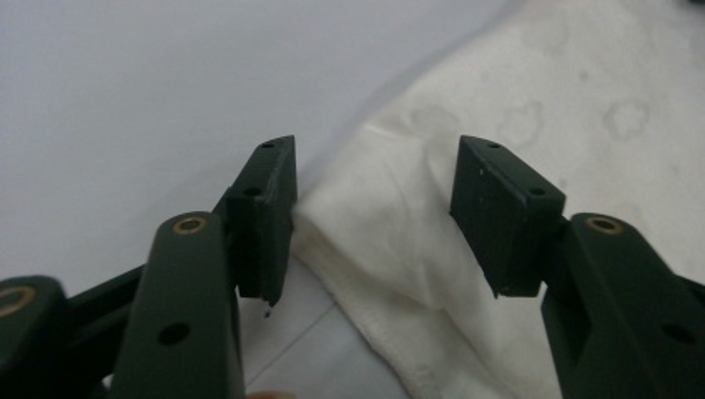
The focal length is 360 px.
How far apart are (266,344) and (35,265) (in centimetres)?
6.4

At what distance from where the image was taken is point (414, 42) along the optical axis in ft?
0.47

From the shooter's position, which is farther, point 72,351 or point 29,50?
point 29,50

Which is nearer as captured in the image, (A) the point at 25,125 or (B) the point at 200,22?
(A) the point at 25,125

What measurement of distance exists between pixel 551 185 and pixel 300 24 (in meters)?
0.10

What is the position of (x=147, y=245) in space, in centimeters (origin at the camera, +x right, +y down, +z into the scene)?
(-5.6, 1.3, 9.9)

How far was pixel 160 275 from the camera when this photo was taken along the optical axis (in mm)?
66

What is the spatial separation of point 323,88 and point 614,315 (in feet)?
0.34

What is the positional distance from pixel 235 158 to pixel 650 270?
0.11 meters

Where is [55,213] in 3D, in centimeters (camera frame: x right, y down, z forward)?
(-8.1, 0.4, 9.8)

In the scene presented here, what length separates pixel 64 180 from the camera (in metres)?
0.10

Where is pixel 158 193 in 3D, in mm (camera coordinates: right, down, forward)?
(-56, -1, 104)

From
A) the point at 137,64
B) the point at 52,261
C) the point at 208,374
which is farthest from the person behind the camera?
the point at 137,64

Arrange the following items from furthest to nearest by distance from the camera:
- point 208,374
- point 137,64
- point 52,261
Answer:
1. point 137,64
2. point 52,261
3. point 208,374

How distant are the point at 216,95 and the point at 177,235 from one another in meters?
0.06

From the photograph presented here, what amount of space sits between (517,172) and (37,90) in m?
0.14

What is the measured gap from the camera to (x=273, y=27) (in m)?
0.13

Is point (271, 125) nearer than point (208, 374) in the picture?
No

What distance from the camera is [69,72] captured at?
0.11 m

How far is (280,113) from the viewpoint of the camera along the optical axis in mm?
119

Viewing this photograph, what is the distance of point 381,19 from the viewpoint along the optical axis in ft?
0.46

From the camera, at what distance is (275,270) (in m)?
0.09

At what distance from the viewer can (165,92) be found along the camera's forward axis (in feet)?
0.38
